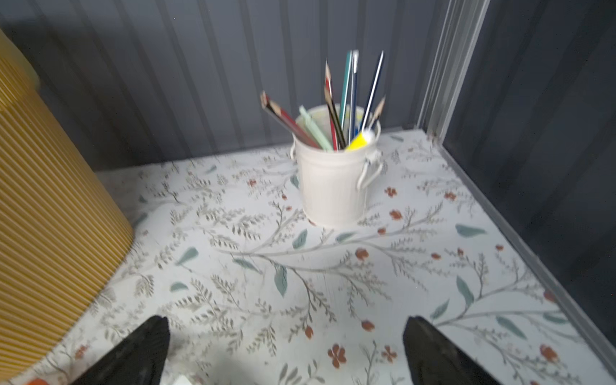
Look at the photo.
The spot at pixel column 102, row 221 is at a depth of 0.27 m.
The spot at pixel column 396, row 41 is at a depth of 0.40 m.
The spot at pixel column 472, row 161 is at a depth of 0.42 m.
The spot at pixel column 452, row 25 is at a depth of 0.38 m.
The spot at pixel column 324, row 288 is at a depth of 0.27 m.
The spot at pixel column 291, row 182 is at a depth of 0.39 m.
